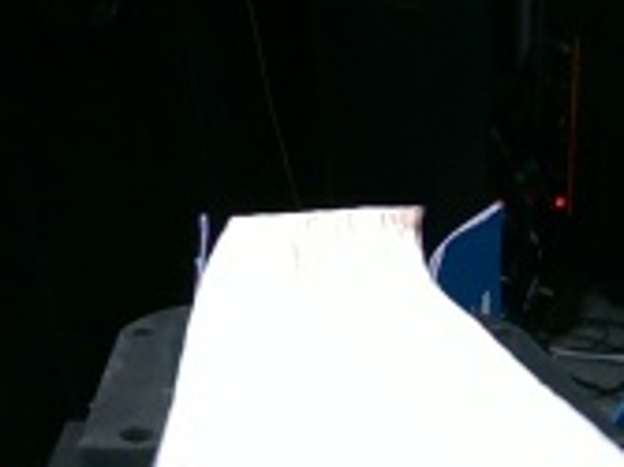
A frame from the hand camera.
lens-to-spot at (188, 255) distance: 5.5 feet
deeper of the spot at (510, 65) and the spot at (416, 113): the spot at (510, 65)
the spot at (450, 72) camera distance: 5.0 feet
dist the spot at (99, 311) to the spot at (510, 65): 3.5 feet
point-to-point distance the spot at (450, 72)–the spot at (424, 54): 0.2 feet
